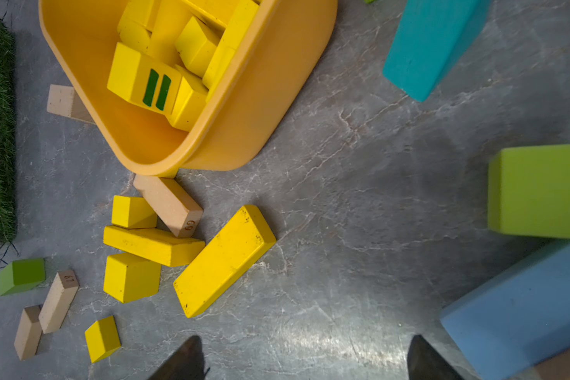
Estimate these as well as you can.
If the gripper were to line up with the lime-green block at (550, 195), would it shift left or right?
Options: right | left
right
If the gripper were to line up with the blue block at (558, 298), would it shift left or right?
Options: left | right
right
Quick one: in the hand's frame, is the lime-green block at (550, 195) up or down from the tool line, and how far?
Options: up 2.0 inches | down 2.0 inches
up 2.0 inches
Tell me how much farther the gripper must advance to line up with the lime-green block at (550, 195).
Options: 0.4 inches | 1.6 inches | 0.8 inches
0.8 inches
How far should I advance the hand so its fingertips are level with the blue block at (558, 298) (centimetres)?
1.2 centimetres
